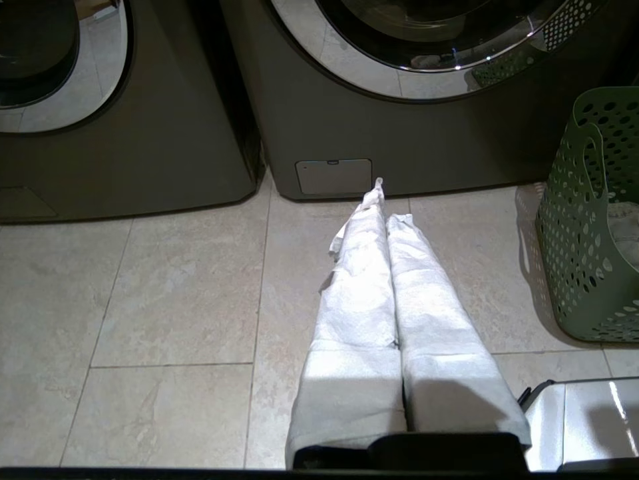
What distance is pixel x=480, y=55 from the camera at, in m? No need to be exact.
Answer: 0.67
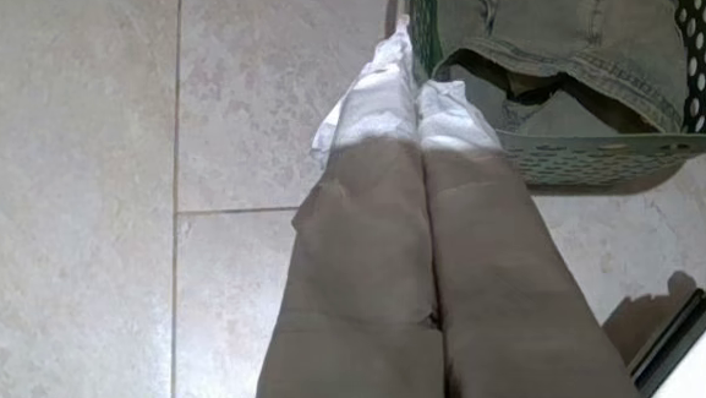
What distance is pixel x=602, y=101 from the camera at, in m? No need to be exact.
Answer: 0.65
